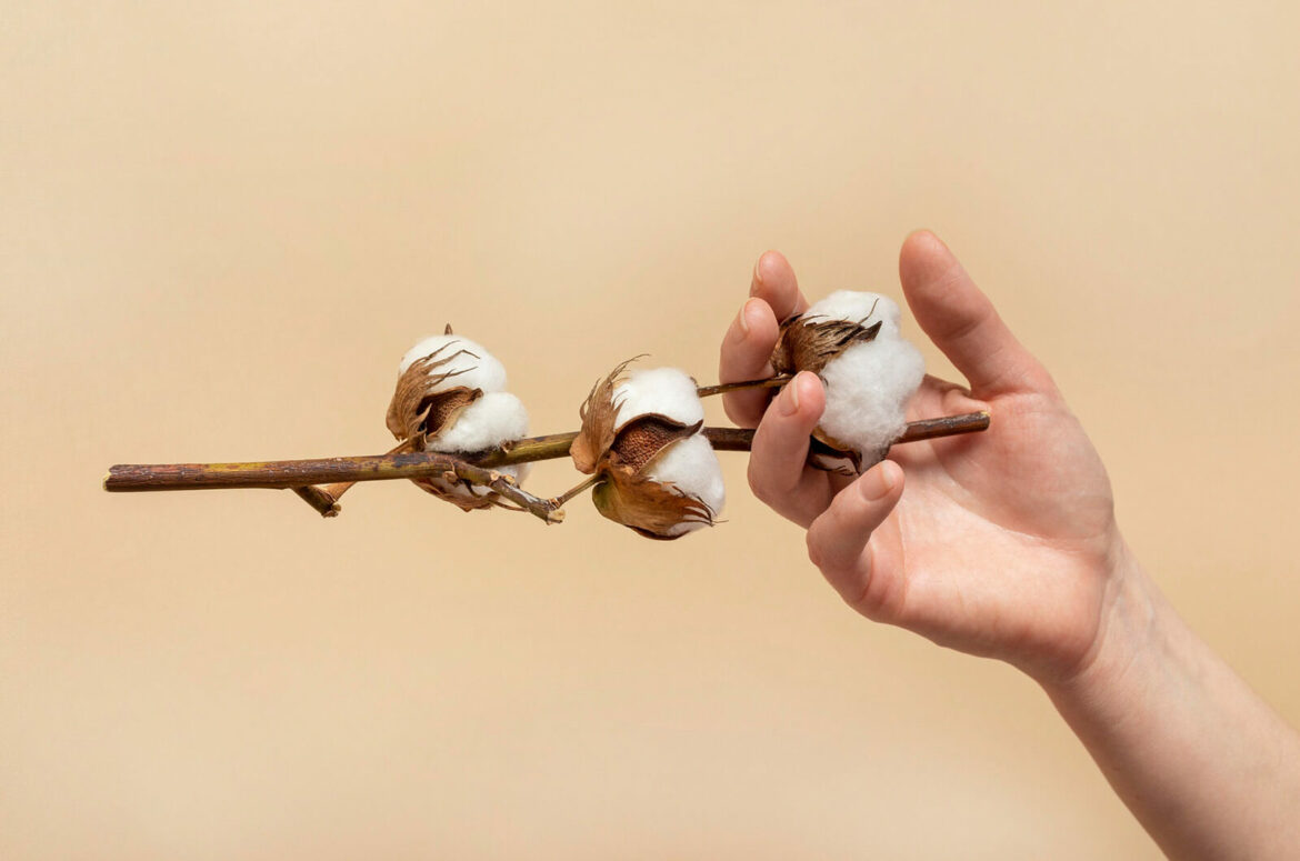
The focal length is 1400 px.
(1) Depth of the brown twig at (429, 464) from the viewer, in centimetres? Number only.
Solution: 41.3
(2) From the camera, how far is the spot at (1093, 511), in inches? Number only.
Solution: 21.7
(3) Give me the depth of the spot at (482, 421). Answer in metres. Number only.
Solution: 0.431
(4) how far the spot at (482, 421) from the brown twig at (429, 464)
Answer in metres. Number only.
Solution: 0.026
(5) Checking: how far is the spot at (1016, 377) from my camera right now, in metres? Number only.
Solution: 0.557
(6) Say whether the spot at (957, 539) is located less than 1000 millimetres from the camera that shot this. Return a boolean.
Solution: true
